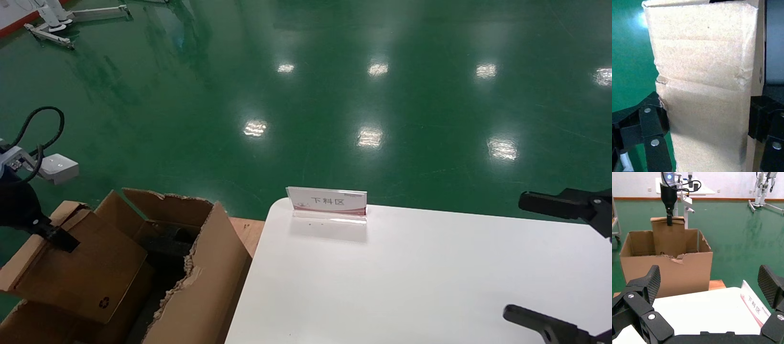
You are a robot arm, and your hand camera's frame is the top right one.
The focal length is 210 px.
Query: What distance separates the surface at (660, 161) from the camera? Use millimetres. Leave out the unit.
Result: 89
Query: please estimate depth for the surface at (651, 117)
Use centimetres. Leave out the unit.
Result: 11.9
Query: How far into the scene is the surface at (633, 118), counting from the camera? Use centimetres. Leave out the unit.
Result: 12.6
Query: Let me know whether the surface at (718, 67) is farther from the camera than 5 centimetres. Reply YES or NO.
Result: YES
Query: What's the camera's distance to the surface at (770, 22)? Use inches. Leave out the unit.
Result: 15.2
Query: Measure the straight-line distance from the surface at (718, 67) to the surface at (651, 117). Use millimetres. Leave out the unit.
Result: 48
